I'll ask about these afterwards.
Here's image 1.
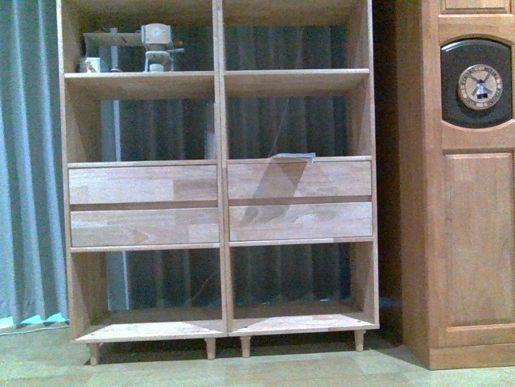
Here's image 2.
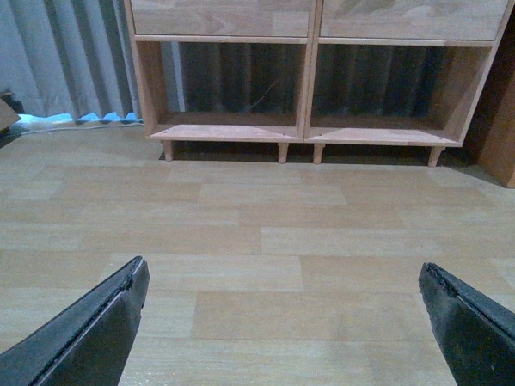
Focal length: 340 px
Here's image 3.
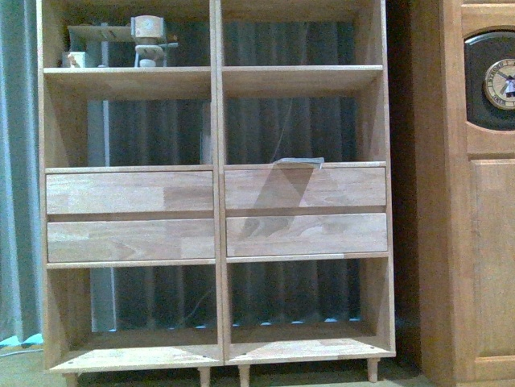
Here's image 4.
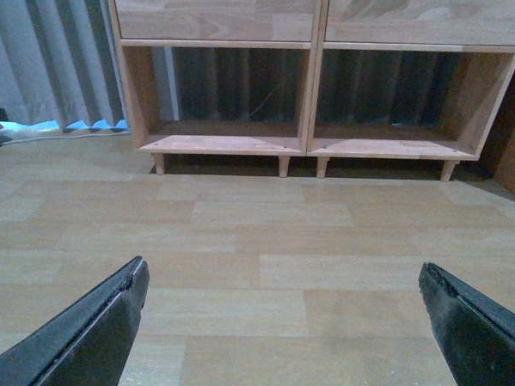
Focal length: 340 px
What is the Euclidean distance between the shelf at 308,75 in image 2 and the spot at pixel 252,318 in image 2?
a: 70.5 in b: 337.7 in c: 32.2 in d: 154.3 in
c
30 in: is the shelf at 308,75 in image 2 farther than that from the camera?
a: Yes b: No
a
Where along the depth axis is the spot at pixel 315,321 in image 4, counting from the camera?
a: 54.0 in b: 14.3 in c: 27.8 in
c
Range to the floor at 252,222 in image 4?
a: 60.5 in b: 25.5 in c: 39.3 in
c
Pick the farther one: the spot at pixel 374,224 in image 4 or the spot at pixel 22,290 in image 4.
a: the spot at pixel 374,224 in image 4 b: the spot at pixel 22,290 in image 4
a
